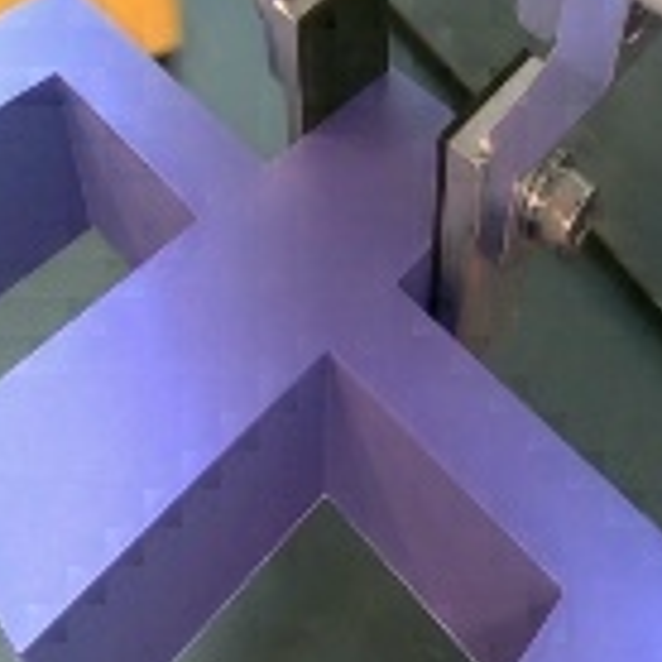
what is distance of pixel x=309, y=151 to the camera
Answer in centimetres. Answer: 14.2 centimeters
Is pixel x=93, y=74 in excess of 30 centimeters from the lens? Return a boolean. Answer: false
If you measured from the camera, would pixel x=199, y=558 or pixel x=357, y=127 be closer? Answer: pixel x=199, y=558
